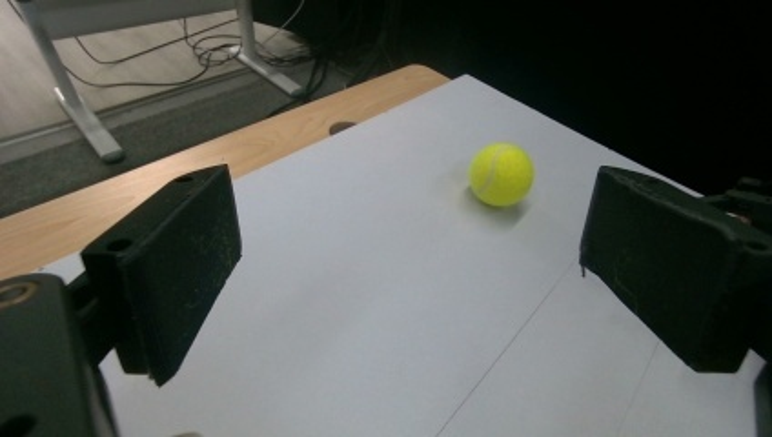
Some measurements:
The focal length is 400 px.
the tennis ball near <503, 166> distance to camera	39.0 cm
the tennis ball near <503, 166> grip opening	6.3 cm
